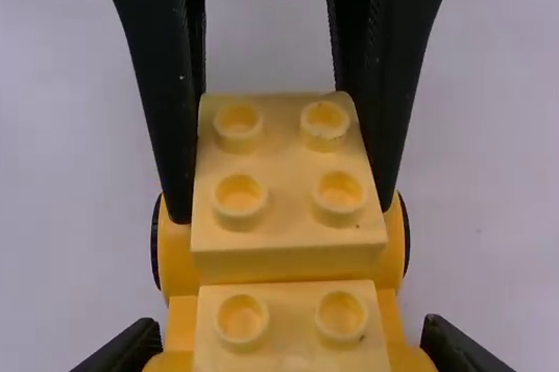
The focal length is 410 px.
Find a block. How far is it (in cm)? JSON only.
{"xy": [291, 362], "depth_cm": 6.6}
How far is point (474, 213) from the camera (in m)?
0.134
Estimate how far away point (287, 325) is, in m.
0.069
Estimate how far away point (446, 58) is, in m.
0.183
